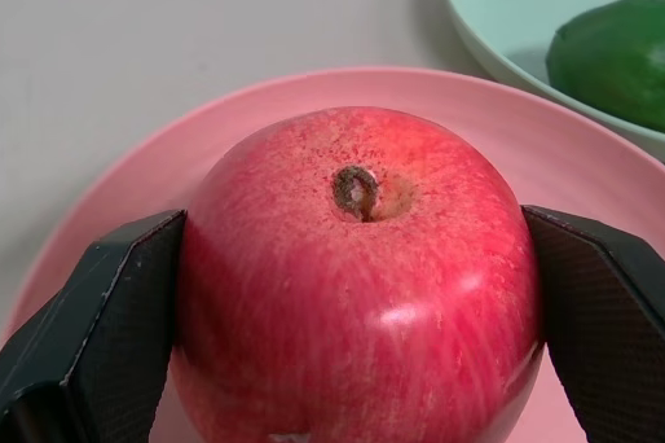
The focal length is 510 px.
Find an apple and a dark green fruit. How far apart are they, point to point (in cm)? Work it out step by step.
Apple: at (360, 347), depth: about 7.0 cm
Dark green fruit: at (638, 58), depth: about 17.0 cm
Gap in the image plane: about 12.3 cm
Depth gap = 17.0 - 7.0 = 10.0 cm
Distance = sqrt(gap in the image plane^2 + depth gap^2) = sqrt(12.3^2 + 10.0^2) = 15.9 cm
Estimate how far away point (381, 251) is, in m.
0.08
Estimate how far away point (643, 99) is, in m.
0.17
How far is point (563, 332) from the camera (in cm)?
8.5
